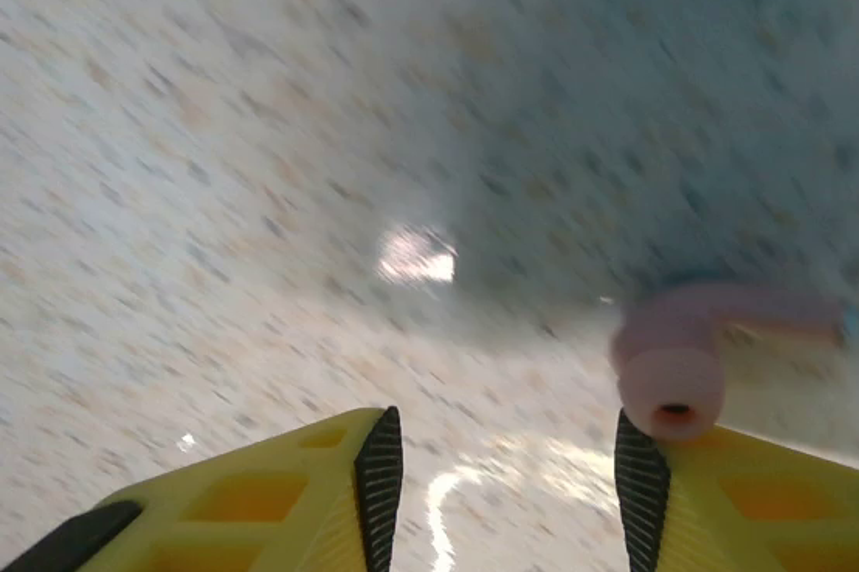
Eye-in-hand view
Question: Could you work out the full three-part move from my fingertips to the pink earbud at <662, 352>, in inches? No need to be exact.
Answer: right 1 inch, up 1 inch, back 0 inches

